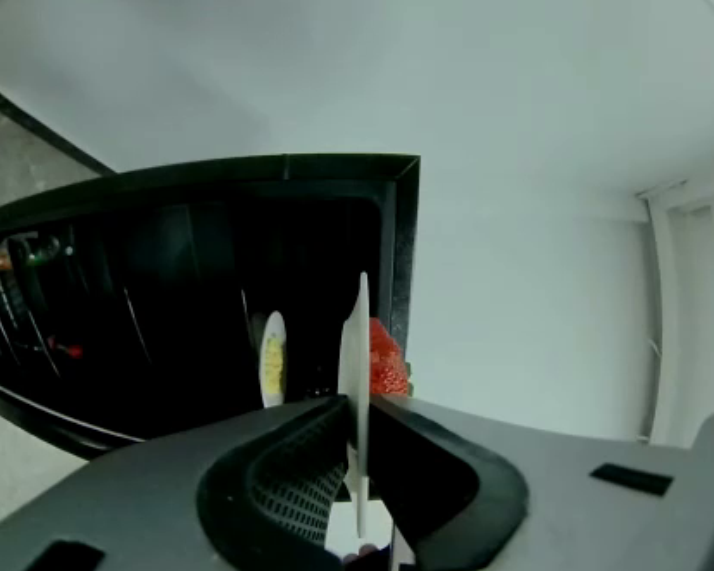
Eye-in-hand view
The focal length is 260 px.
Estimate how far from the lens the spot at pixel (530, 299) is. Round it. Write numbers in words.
Forty inches.
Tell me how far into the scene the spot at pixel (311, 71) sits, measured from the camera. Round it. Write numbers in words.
Eighteen inches.
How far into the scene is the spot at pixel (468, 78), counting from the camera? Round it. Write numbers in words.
Nineteen inches.
